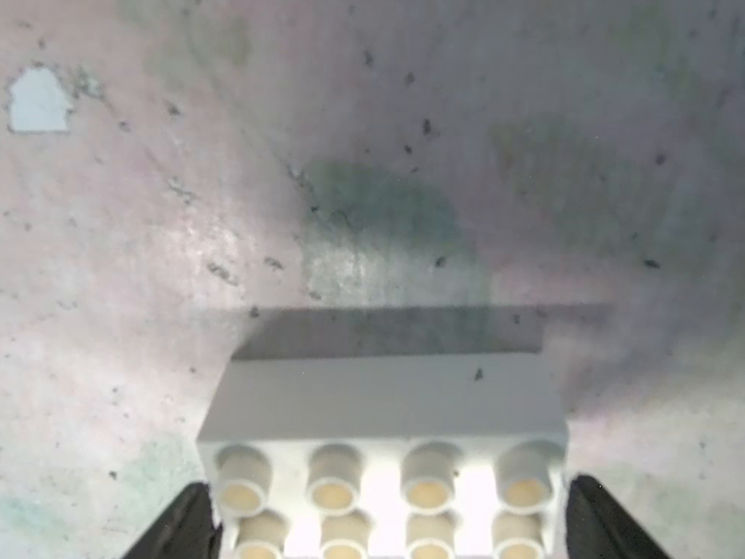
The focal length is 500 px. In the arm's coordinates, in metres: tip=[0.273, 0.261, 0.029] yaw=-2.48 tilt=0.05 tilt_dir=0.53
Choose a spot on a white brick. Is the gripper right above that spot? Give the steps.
White brick: at (383, 408)
Going straight down, the gripper lands at: (382, 498)
Offset right in the image ≈ 0.000 m
Offset up in the image ≈ 0.019 m
Image right, in the arm's axes = (cos(yaw), sin(yaw)) = (cos(-2.48), sin(-2.48)) = (-0.789, -0.614)
Image up, in the arm's axes = (-sin(yaw), cos(yaw)) = (0.614, -0.789)
Move = offset right × image right + offset up × image up = 0.000 × (-0.789, -0.614) + 0.019 × (0.614, -0.789) = (0.012, -0.015) m
Target = tip + move = (0.273, 0.261) + (0.012, -0.015) = (0.285, 0.246) m
Length of the move = √(0.012² + (-0.015)²) = 0.019 m
Lined up (within 0.02 m)? 0.019 < 0.02, so yes
